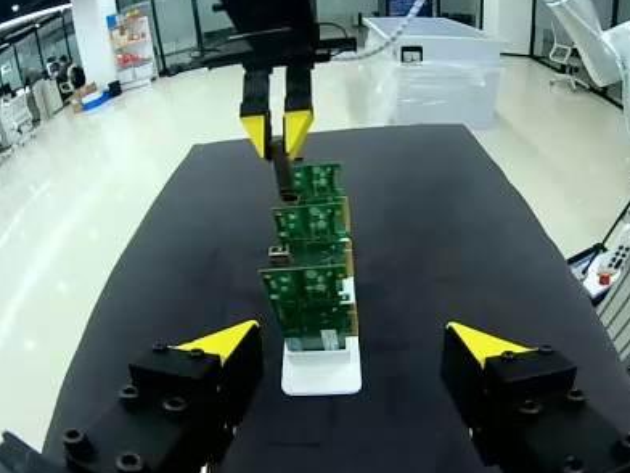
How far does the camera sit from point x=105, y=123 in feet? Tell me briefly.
It's 12.8ft away.

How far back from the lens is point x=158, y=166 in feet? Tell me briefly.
It's roughly 8.4ft from the lens.

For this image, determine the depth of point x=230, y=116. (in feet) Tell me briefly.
Somewhere near 10.4ft.

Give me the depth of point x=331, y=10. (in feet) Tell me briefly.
14.3ft, roughly.

